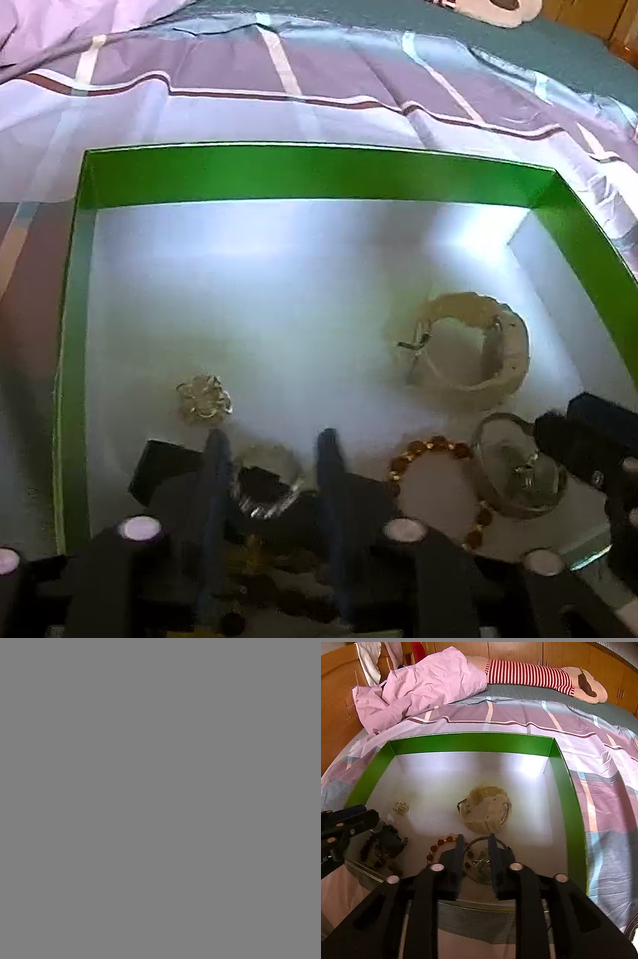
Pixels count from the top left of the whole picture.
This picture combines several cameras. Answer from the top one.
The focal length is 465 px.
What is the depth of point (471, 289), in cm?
26.7
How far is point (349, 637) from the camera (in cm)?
15.0
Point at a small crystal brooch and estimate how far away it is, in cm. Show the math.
Location: (204, 400)
Opposite edges: (181, 413), (225, 389)
Size in the image = sqrt((225 - 181)^2 + (413 - 389)^2) = 50 px
True size: about 2.2 cm
Depth = focal length * true size / size in the image = 465 * 2.2 / 50 = 20.5 cm
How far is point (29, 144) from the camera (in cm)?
29.3
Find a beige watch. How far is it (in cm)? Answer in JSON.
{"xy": [469, 342], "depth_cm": 24.1}
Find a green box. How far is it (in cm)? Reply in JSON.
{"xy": [313, 167], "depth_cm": 21.7}
